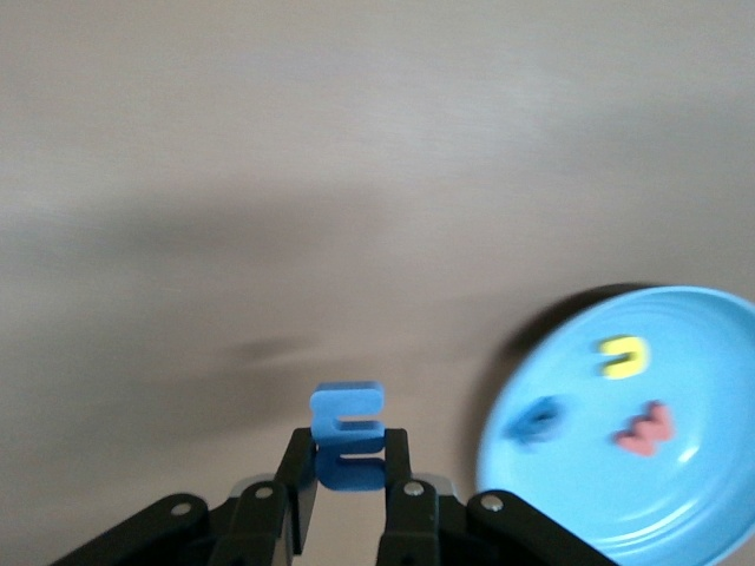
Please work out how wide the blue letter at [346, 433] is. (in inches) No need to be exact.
I'd put it at 1 inch.
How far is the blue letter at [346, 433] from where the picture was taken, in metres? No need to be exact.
About 0.15 metres.
